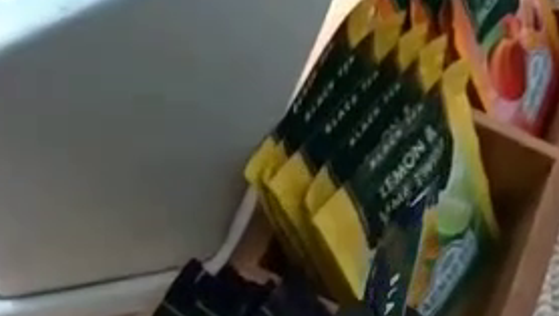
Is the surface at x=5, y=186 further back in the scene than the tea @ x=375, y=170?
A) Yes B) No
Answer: B
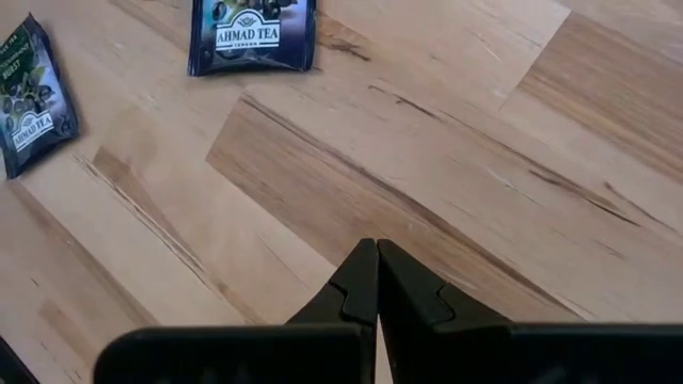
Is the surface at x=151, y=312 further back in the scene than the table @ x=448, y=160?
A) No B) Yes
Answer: B
